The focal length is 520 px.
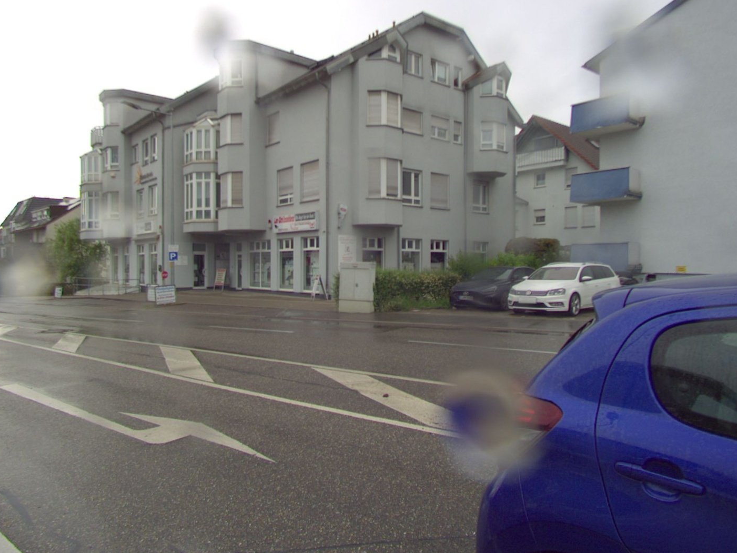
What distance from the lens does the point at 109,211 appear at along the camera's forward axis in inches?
1241

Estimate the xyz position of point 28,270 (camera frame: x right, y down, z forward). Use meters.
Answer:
(-29.81, -0.52, 43.70)

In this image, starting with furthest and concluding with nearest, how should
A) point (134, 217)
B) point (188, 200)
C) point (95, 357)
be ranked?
point (134, 217), point (188, 200), point (95, 357)

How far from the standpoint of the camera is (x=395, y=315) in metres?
16.5

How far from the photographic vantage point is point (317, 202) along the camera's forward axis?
22.5m

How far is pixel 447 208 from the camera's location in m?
27.1

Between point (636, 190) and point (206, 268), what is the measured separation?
2124cm

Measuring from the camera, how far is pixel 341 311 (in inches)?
654

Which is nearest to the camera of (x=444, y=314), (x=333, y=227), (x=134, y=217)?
(x=444, y=314)

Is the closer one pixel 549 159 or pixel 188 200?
pixel 188 200

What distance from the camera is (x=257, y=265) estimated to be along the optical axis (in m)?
27.2

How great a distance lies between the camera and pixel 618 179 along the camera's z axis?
19.8m

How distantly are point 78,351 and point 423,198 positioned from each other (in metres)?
18.8

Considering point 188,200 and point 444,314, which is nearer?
point 444,314

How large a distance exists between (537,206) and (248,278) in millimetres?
24070

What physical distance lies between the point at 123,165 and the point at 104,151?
1935 mm

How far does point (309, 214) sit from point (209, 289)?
9757 mm

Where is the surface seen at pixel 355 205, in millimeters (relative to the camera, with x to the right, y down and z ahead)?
(-550, -2949, 22364)

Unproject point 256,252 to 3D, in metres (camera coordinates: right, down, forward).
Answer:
(-5.76, -1.20, 26.65)

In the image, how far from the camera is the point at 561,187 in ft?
130

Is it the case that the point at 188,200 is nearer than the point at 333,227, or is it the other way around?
the point at 333,227

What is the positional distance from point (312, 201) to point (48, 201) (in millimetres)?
62992

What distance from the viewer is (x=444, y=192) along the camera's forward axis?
26.9m
